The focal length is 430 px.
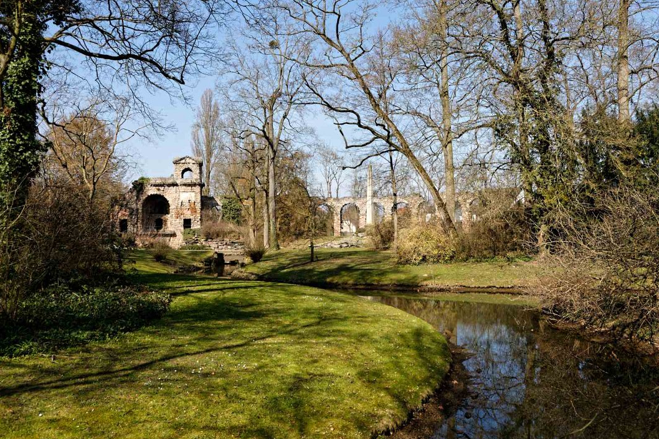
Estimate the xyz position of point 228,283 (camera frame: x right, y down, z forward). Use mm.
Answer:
(-3300, 2098, 14027)

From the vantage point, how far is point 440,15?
701 inches

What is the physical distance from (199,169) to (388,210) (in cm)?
1880

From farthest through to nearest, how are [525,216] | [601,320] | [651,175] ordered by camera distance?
[525,216], [651,175], [601,320]

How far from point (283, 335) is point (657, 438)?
5.90 meters

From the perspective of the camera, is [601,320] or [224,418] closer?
[224,418]

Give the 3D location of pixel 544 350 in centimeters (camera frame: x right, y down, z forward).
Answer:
(466, 285, 923)

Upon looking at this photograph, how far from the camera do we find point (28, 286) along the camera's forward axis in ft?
24.9

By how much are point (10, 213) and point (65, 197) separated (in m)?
2.09

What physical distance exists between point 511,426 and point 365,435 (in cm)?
222

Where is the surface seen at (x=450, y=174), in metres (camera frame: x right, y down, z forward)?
(6.26, -2.34, 22.26)

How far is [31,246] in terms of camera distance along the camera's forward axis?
27.5ft

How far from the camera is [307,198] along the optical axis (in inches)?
1548

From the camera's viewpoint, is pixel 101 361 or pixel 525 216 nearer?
pixel 101 361

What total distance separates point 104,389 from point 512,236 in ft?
62.2

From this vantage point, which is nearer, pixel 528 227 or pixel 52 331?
pixel 52 331

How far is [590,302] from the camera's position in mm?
8582

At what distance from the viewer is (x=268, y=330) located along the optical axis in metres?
8.59

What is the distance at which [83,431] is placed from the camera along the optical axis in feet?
14.3

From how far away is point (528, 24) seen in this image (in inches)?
595

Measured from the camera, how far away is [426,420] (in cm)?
613

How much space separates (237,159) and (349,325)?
38617 millimetres

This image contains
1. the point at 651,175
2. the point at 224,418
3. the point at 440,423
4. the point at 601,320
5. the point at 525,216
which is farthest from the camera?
the point at 525,216
